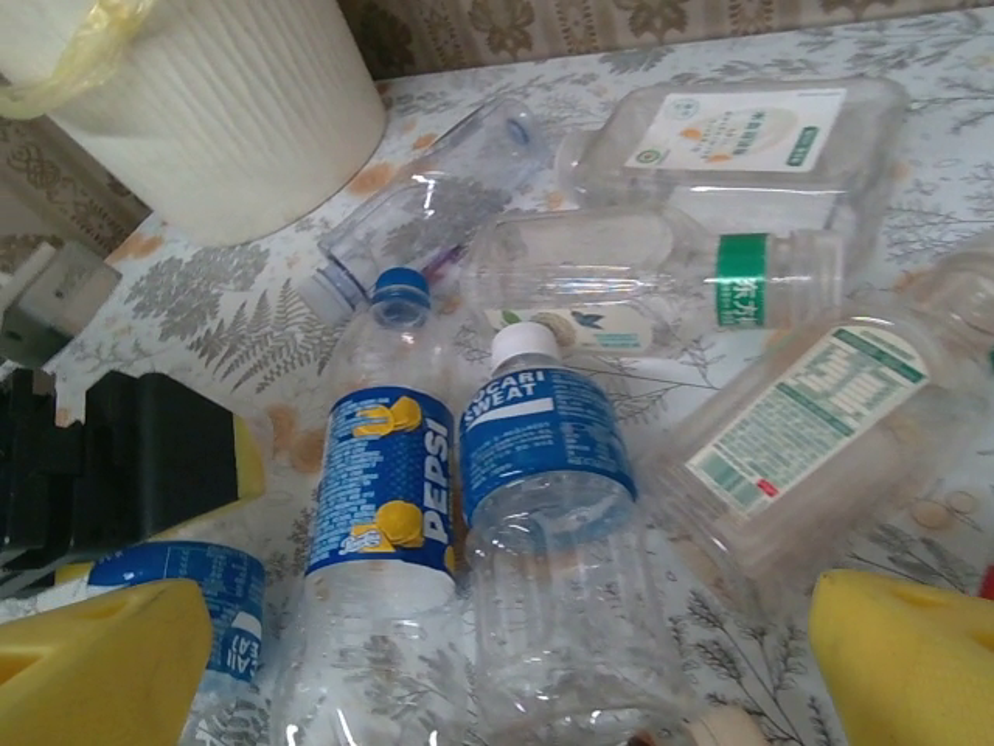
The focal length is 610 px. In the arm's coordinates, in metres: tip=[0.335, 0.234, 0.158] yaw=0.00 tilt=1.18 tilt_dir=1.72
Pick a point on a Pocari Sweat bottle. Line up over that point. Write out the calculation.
Pocari Sweat bottle: at (544, 467)
Spot straight below the gripper: (643, 734)
Error right in the image ≈ -0.015 m
Error up in the image ≈ 0.073 m
Image right, in the arm's axes = (cos(yaw), sin(yaw)) = (cos(0.00), sin(0.00)) = (1.000, 0.000)
Image up, in the arm's axes = (-sin(yaw), cos(yaw)) = (0.000, 1.000)
Move = error right · image right + error up · image up = -0.015 · (1.000, 0.000) + 0.073 · (0.000, 1.000) = (-0.015, 0.073) m
Target = tip + move = (0.335, 0.234) + (-0.015, 0.073) = (0.320, 0.307) m
Distance to move = √((-0.015)² + 0.073²) = 0.075 m
Lined up to begin with (within 0.02 m)? 0.075 ≥ 0.02, so no
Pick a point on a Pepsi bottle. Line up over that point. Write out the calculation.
Pepsi bottle: at (381, 498)
Spot straight below the gripper: (643, 734)
Error right in the image ≈ -0.079 m
Error up in the image ≈ 0.078 m
Image right, in the arm's axes = (cos(yaw), sin(yaw)) = (cos(0.00), sin(0.00)) = (1.000, 0.000)
Image up, in the arm's axes = (-sin(yaw), cos(yaw)) = (0.000, 1.000)
Move = error right · image right + error up · image up = -0.079 · (1.000, 0.000) + 0.078 · (0.000, 1.000) = (-0.079, 0.078) m
Target = tip + move = (0.335, 0.234) + (-0.079, 0.078) = (0.256, 0.312) m
Distance to move = √((-0.079)² + 0.078²) = 0.111 m
Lined up to begin with (within 0.02 m)? 0.111 ≥ 0.02, so no
